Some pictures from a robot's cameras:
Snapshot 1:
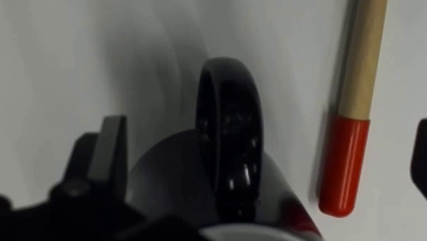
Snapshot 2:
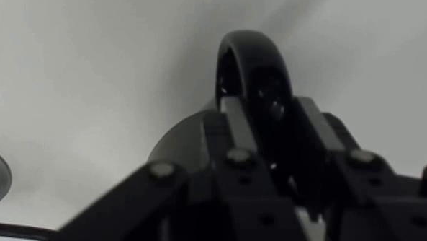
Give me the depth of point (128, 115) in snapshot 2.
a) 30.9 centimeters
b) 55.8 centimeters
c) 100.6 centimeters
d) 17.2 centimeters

a

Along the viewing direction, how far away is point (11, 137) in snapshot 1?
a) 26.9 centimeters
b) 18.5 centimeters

a

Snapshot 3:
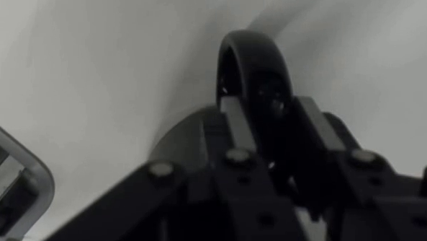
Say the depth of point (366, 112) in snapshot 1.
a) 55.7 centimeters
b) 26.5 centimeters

b

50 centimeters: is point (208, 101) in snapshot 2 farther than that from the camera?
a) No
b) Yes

a

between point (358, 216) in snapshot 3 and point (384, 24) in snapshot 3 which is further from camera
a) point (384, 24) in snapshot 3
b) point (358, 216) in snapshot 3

a

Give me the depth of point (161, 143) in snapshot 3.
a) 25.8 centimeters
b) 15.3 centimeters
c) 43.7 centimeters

a

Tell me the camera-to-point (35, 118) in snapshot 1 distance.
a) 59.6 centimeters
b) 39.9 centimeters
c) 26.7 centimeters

c

